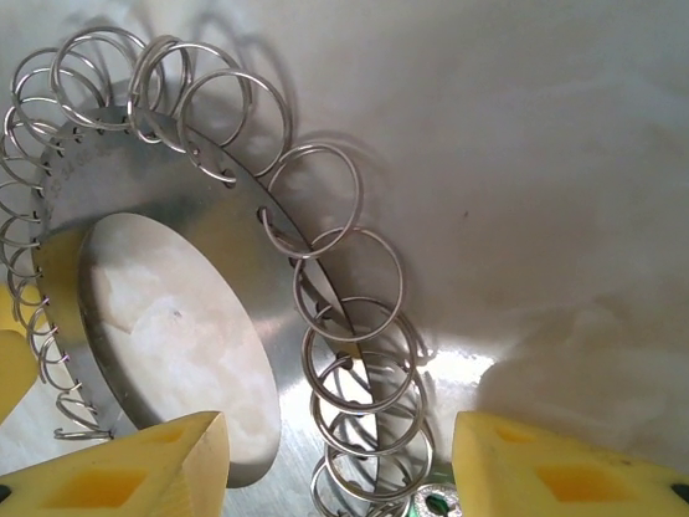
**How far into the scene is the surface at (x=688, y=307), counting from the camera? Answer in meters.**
About 0.071 meters from the camera.

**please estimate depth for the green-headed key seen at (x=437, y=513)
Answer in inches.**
4.2 inches.

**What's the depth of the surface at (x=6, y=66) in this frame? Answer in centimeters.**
Maybe 15.4 centimeters.

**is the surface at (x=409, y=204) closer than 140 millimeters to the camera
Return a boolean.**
true

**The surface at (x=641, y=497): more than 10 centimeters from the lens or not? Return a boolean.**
false

